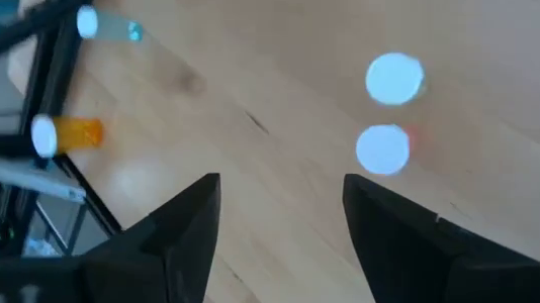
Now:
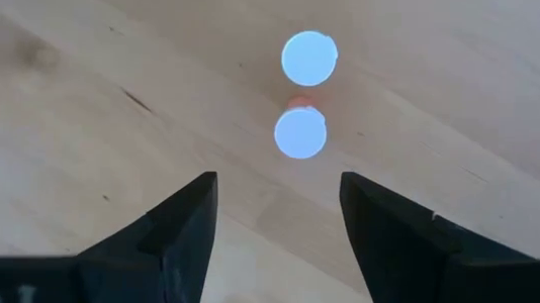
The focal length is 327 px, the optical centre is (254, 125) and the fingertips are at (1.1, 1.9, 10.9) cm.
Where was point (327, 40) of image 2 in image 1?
[411, 61]
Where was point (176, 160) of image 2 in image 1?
[283, 178]
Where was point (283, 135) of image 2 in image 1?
[364, 150]
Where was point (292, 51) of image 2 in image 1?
[377, 71]
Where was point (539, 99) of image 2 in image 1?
out of view
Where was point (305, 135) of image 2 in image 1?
[386, 151]
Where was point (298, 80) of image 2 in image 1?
[382, 99]
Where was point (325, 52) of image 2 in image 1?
[408, 71]
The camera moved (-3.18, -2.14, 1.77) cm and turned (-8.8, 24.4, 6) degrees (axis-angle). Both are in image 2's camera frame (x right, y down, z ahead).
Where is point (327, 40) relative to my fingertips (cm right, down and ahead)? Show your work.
In image 1: (411, 61)
Lens distortion: small
With the camera's turn undone = (411, 61) rotated by (8.8, -24.4, -6) degrees = (255, 7)
Parallax in x = 255 - 327 = -72 px
Pixels from centre = 255 - 254 = 1 px
Depth = (focal length * move right - pixels from centre * move ahead) / parallax = (327 * (-3.18) - 1 * 1.77) / (-72) = (-1039.86 - 1.77) / (-72) = -1041.63 / (-72) = 14.5 cm
Right of the camera = (x - centre x) * depth / focal length = (327 - 254) * 14.5 / 327 = 3.2 cm
Down from the camera = (y - centre y) * depth / focal length = (40 - 125) * 14.5 / 327 = -3.8 cm
From the fingertips = (right, down, depth) - fingertips = (3.2, -3.8, 14.5) - (1.1, 1.9, 10.9) = (2.1, -5.7, 3.6) cm
Would closing now pinch that exact spot? no
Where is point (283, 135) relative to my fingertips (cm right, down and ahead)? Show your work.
In image 1: (364, 150)
Lens distortion: small
With the camera's turn undone = (364, 150) rotated by (8.8, -24.4, -6) degrees = (220, 95)
Parallax in x = 220 - 283 = -63 px
Pixels from centre = 220 - 254 = -34 px
Depth = (focal length * move right - pixels from centre * move ahead) / parallax = (327 * (-3.18) - (-34) * 1.77) / (-63) = (-1039.86 - (-60.18)) / (-63) = -979.68 / (-63) = 15.6 cm
Right of the camera = (x - centre x) * depth / focal length = (283 - 254) * 15.6 / 327 = 1.4 cm
Down from the camera = (y - centre y) * depth / focal length = (135 - 125) * 15.6 / 327 = 0.5 cm
From the fingertips = (right, down, depth) - fingertips = (1.4, 0.5, 15.6) - (1.1, 1.9, 10.9) = (0.3, -1.4, 4.7) cm
Would closing now pinch that exact spot? no
